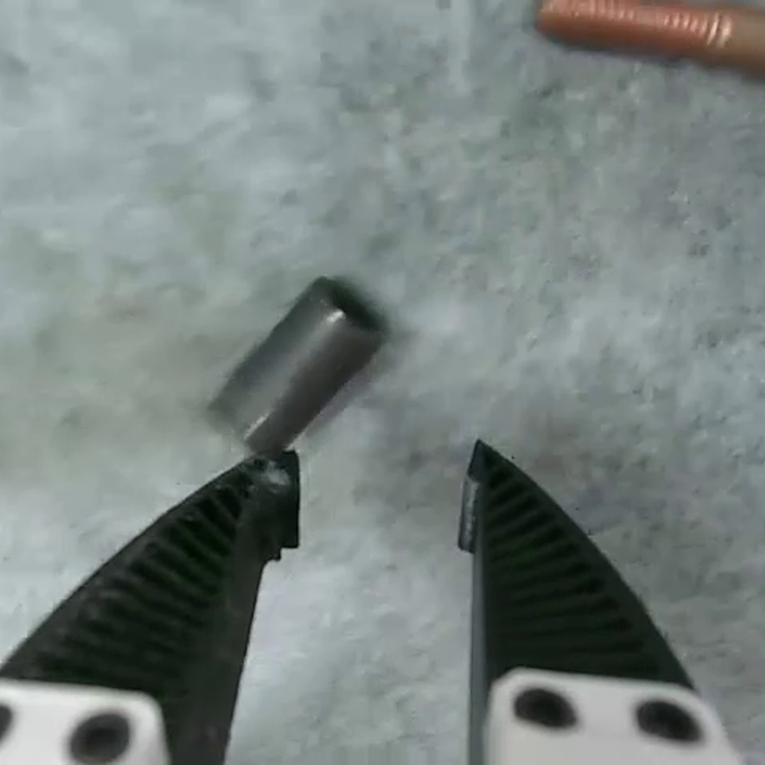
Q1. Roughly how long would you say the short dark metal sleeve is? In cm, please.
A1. 4.1 centimeters

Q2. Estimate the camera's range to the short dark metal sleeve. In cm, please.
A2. 14.9 centimeters

